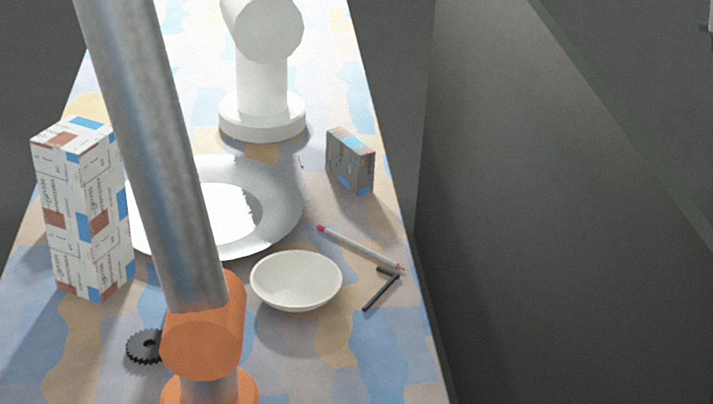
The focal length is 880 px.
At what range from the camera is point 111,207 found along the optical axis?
1020 mm

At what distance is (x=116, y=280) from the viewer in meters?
1.071

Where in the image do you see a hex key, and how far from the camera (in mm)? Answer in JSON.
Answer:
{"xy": [383, 288], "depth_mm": 1094}

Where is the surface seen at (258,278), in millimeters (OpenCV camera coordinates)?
(-121, 94, 1080)

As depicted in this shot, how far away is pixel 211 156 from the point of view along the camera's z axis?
4.327 ft

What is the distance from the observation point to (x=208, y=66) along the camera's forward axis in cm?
163.0

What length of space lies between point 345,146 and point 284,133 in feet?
0.544

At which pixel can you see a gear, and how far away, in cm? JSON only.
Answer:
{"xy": [140, 343], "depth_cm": 98.8}

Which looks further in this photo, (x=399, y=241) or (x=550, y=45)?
(x=550, y=45)

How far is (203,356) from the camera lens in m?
0.810

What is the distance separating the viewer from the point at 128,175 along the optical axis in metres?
0.731

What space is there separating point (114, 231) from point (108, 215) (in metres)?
0.030

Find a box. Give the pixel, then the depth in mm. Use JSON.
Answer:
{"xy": [350, 161], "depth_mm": 1267}

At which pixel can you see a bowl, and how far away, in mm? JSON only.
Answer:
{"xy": [296, 280], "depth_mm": 1103}

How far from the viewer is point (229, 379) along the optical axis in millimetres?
860

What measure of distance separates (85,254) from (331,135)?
16.54 inches

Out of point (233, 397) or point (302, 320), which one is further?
point (302, 320)

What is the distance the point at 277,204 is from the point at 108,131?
312mm

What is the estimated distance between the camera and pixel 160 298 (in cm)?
106.9

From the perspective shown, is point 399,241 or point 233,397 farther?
point 399,241

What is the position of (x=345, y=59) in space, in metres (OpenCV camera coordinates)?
(-0.022, -0.273, 1.682)
